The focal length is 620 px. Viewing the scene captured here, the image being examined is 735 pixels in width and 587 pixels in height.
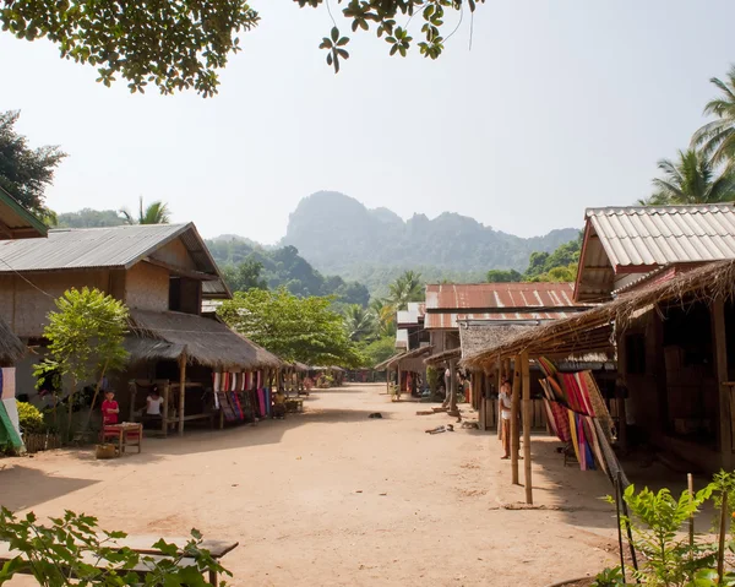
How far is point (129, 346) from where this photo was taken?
15867mm

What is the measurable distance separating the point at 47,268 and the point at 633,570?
1654 centimetres

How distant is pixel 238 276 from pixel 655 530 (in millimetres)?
69137

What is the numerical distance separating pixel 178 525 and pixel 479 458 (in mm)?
6841

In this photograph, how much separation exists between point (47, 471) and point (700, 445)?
414 inches

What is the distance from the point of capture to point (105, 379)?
1645 centimetres

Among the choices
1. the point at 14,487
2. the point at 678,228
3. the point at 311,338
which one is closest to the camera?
the point at 14,487

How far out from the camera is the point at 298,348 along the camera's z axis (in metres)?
22.8

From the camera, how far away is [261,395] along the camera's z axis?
21406mm

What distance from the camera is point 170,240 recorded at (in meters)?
18.7

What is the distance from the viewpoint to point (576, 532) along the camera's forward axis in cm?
643

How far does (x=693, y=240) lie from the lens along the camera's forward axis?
435 inches

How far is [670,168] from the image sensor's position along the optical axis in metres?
32.2

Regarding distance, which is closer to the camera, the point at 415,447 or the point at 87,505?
the point at 87,505

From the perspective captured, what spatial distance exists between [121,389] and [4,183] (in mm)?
11638

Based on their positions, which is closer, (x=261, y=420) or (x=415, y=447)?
(x=415, y=447)

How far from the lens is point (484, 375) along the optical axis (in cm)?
1992

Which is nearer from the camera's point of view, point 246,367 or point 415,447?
point 415,447

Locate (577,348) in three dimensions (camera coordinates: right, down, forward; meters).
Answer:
(4.22, 1.11, 12.50)

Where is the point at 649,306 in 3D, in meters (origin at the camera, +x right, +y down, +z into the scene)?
(3.27, 0.16, 7.20)

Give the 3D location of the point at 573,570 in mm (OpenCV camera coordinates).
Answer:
(1710, 2293, 5152)

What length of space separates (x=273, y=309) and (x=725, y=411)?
17439 millimetres

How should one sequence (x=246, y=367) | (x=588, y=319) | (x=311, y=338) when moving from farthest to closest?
1. (x=311, y=338)
2. (x=246, y=367)
3. (x=588, y=319)
